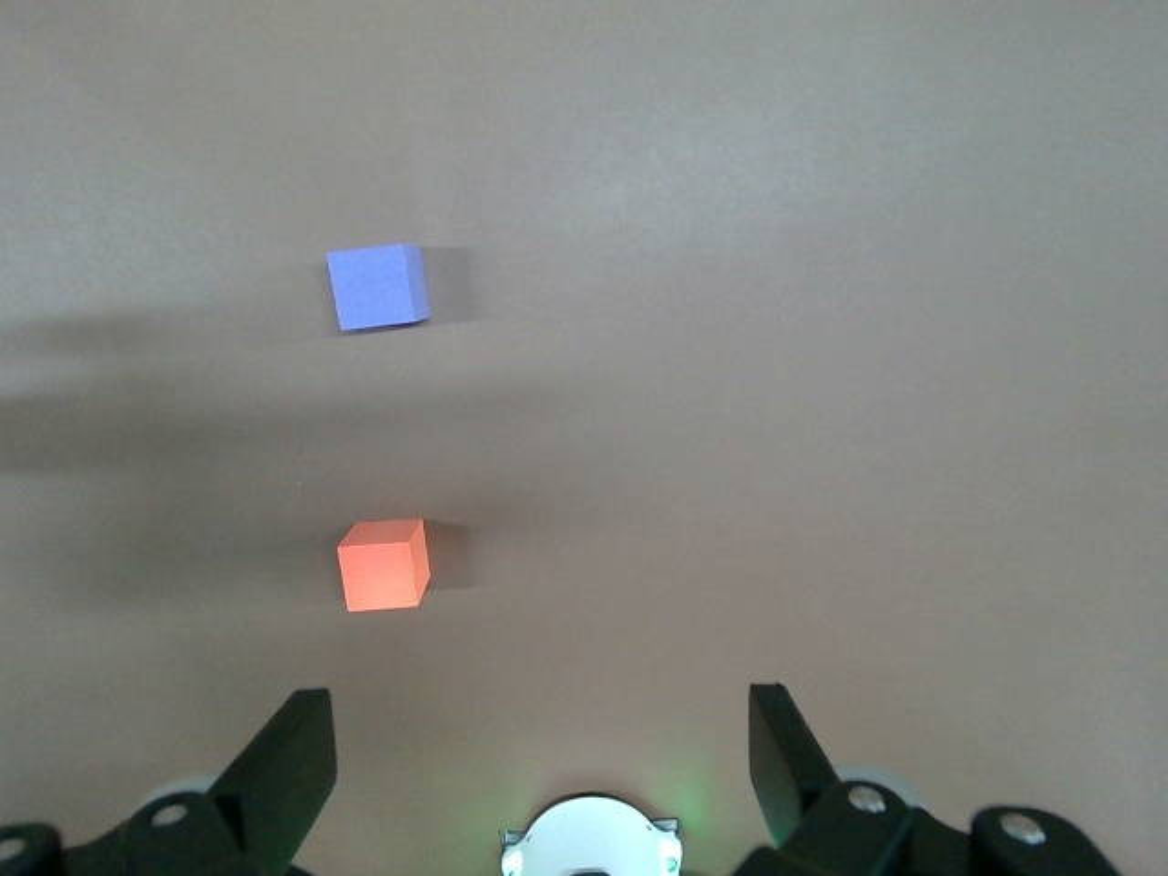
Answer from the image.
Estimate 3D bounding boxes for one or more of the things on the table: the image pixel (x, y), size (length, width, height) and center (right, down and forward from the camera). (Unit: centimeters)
- orange cube: [382, 564]; [6.8, 6.6, 6.1]; [-17.2, 10.7, 63.0] cm

